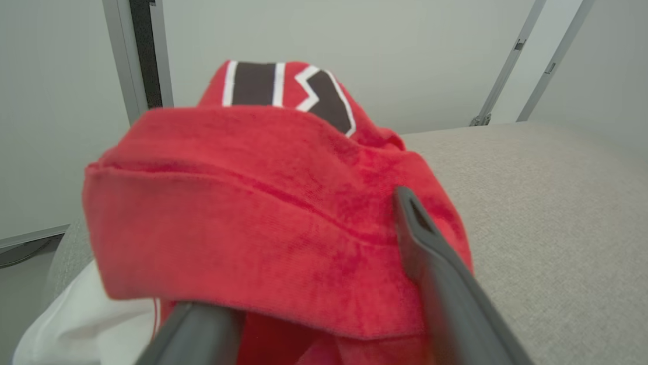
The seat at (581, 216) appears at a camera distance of 12.6 in.
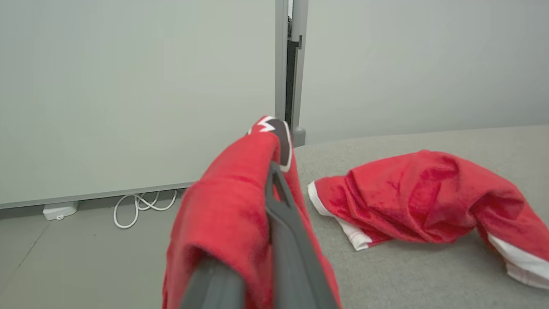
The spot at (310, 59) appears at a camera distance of 26.1 in.
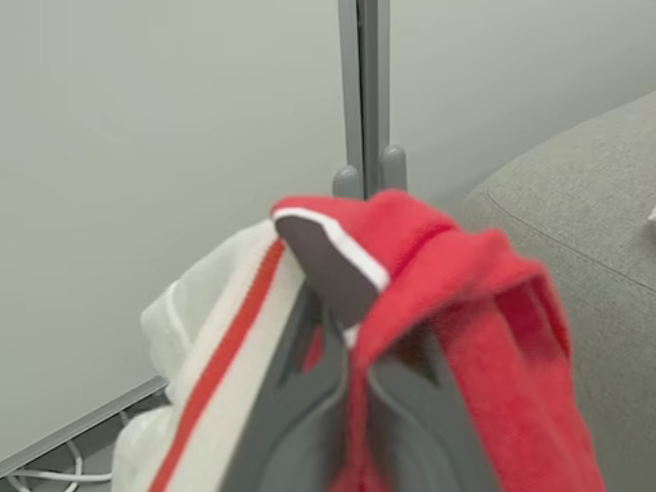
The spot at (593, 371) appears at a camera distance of 19.1 in.
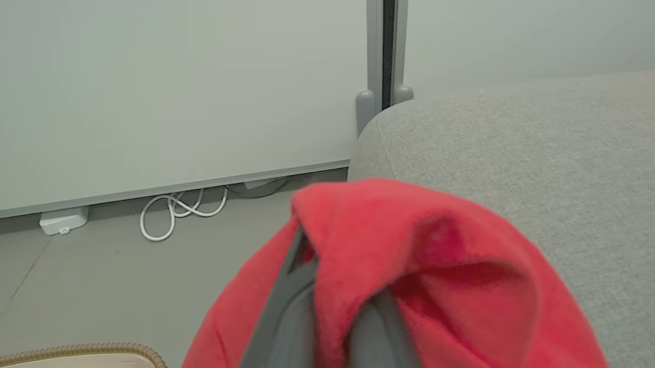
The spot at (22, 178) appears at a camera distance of 30.6 in.
